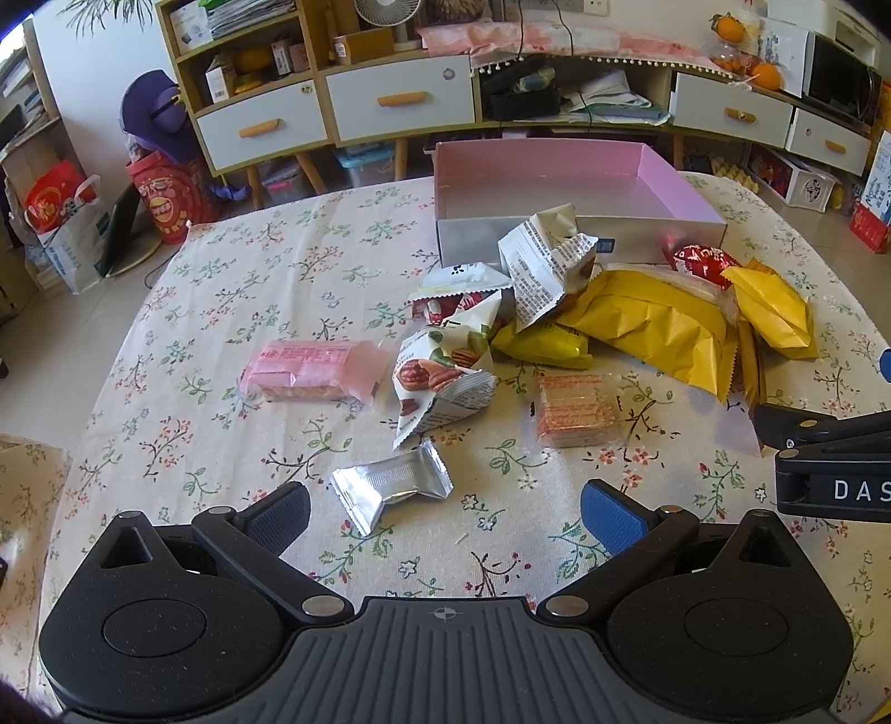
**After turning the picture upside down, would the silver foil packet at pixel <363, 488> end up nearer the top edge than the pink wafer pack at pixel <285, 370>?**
yes

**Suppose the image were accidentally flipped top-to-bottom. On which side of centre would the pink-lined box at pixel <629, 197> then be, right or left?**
right

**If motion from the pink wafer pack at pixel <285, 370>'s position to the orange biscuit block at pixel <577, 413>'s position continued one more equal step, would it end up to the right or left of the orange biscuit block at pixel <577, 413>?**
right

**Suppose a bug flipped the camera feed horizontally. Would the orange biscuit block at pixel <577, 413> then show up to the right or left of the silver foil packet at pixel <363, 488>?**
left

